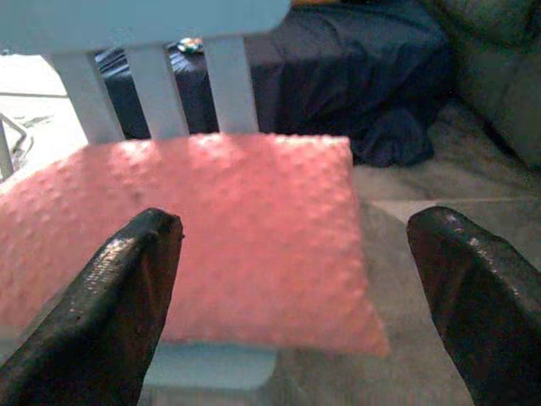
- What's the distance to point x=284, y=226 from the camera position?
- I'd say 0.297 m.
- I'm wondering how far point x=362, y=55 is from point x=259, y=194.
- I get 0.582 m.
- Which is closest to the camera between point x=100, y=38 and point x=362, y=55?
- Point x=100, y=38 is closer.
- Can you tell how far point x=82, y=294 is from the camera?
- It's about 0.061 m away.
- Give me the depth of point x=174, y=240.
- Maybe 0.095 m.
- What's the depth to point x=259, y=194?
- Around 0.316 m.
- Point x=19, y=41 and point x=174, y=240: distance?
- About 0.362 m.
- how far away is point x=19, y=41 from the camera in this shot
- Somewhere near 0.331 m.
